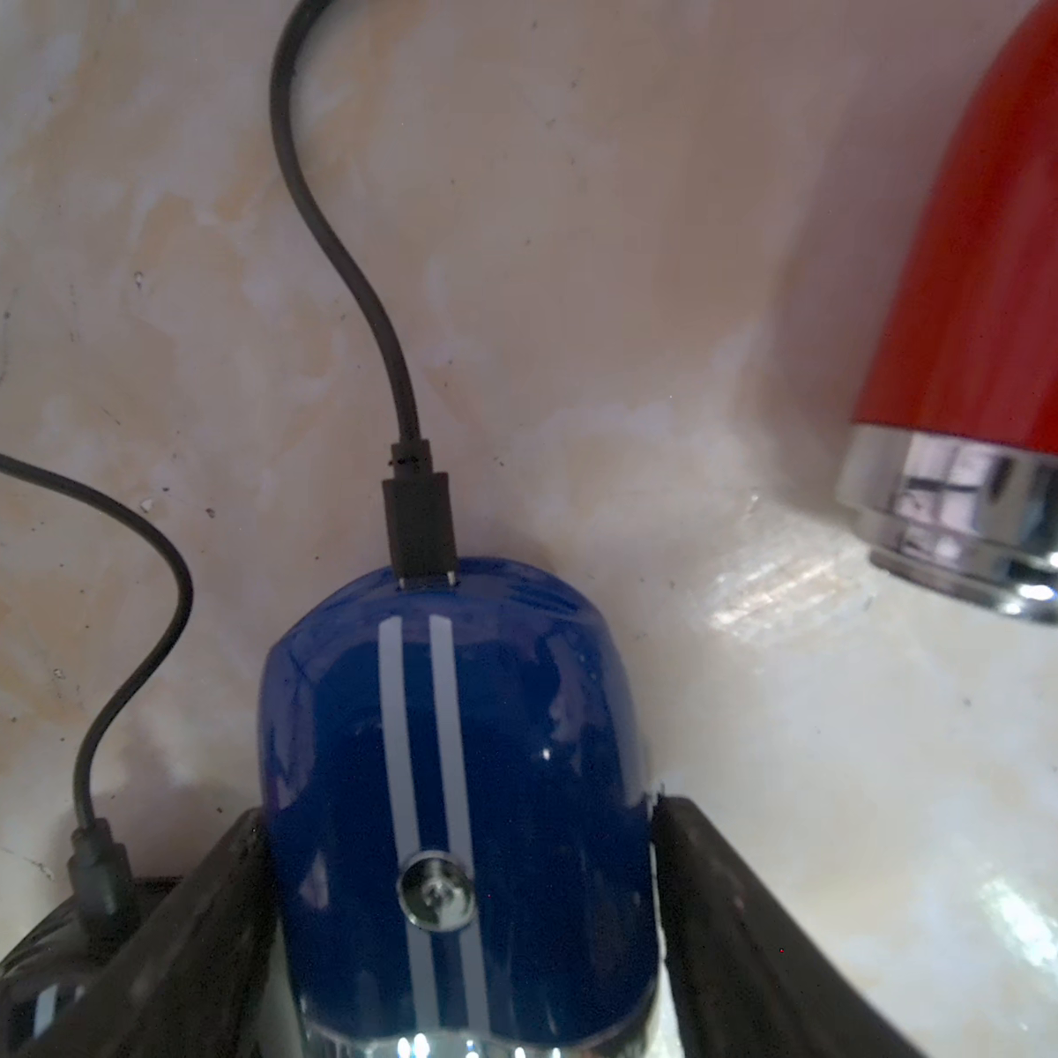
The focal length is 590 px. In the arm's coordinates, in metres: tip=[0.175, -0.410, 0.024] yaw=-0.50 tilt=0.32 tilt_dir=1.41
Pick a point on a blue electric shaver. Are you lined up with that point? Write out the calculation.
Blue electric shaver: pixel (430, 697)
Where the gripper would land: (459, 845)
Error right in the image: about -0.002 m
Error up in the image: about 0.031 m
Image right, in the arm's axes = (cos(yaw), sin(yaw)) = (cos(-0.50), sin(-0.50)) = (0.878, -0.479)
Image up, in the arm's axes = (-sin(yaw), cos(yaw)) = (0.479, 0.878)
Move = error right * image right + error up * image up = -0.002 * (0.878, -0.479) + 0.031 * (0.479, 0.878) = (0.013, 0.028) m
Target = tip + move = (0.175, -0.410) + (0.013, 0.028) = (0.188, -0.382) m
Length of the move = sqrt(0.013^2 + 0.028^2) = 0.031 m
Lined up (within 0.02 m)? 0.031 >= 0.02, so no
